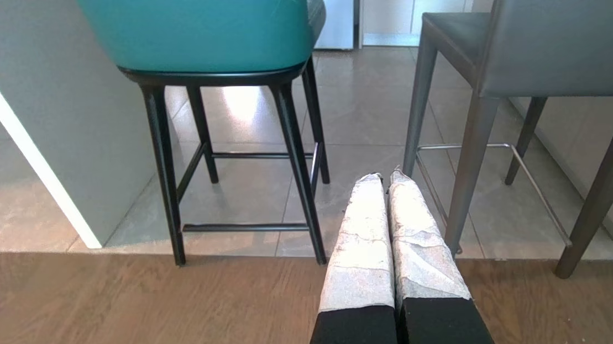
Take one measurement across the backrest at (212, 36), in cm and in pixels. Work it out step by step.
Real size ≈ 35.8 cm
Edges: (97, 36), (312, 36)
Size in the image = 312 − 97 = 215 px
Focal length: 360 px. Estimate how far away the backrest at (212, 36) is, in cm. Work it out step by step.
Depth = focal length × real size / size in the image = 360 × 35.8 / 215 = 59.9 cm
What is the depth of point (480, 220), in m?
1.164
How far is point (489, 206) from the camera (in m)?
1.220
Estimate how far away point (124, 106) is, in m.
1.112
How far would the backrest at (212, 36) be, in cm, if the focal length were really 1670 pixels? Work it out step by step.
Depth = focal length × real size / size in the image = 1670 × 35.8 / 215 = 278.1 cm
